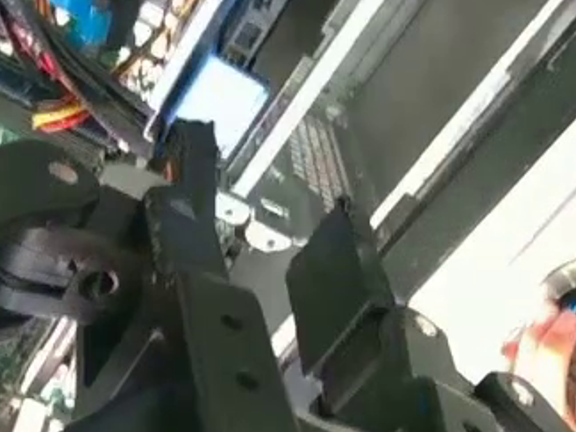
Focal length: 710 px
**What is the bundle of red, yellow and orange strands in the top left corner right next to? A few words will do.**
Black cables

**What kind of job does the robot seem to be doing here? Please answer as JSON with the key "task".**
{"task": "working on the inside of an electronic device or computer case"}

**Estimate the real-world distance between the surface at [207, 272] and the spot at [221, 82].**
Straight line: 4.7 inches.

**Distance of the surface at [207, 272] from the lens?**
Approximately 4.0 inches.

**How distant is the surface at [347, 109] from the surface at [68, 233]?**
11.5 inches or so.

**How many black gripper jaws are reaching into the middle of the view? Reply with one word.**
Two

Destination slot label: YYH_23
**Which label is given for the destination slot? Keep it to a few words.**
YYH_23

